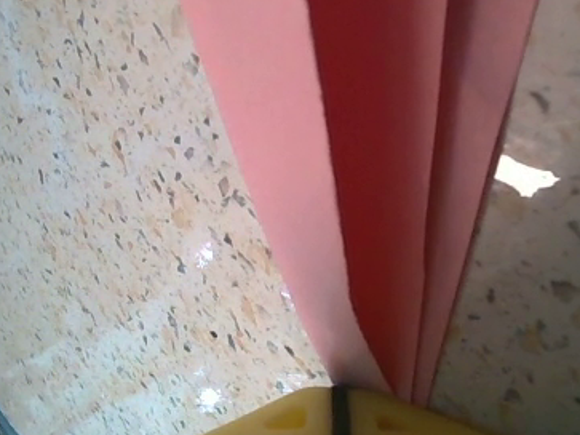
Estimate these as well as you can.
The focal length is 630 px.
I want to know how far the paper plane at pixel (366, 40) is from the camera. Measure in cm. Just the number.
6

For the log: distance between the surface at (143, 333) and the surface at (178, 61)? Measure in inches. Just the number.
3

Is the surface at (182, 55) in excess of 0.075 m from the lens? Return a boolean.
true

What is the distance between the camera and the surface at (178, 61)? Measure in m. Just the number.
0.10

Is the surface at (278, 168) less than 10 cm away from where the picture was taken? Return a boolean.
true

